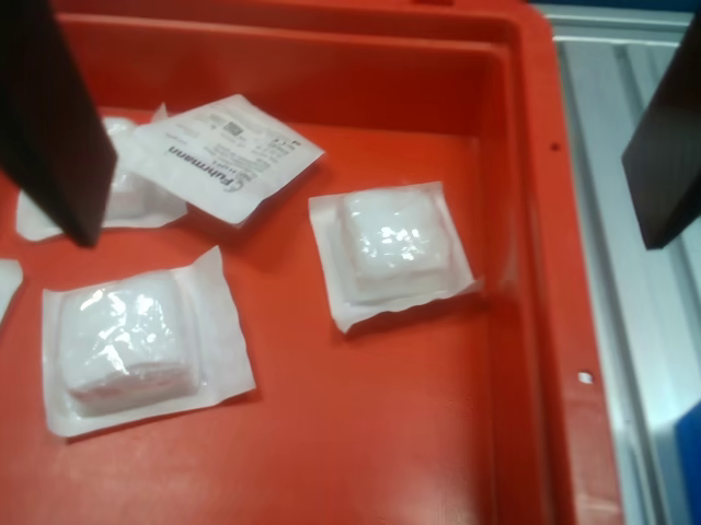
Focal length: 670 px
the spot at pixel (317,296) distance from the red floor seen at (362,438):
7.2 cm
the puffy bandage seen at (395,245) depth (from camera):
30.4 cm
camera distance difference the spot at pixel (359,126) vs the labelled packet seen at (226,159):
5.8 cm
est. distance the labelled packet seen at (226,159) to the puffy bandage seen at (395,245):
9.4 cm
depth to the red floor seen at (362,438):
28.3 cm
